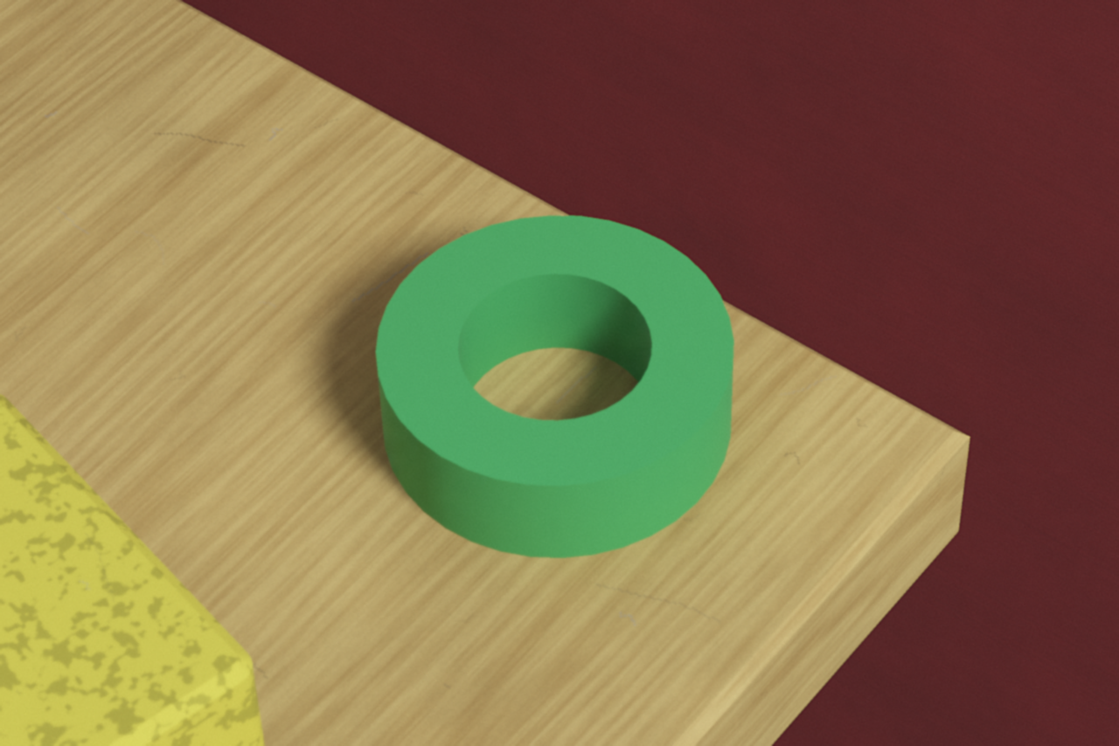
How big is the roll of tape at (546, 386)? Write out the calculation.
Physical span ~ 5.7 cm
Edges: (379, 386), (732, 386)
Span in pixels = 732 - 379 = 353 px
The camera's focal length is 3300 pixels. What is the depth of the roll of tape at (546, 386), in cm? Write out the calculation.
Distance from the camera = focal length * physical span / span in pixels = 3300 * 5.7 / 353 = 53.3 cm
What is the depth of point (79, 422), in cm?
55.9
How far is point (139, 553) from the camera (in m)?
0.491
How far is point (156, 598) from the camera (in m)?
0.486
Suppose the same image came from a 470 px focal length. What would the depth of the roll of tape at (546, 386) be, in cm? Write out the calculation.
Distance from the camera = focal length * physical span / span in pixels = 470 * 5.7 / 353 = 7.6 cm
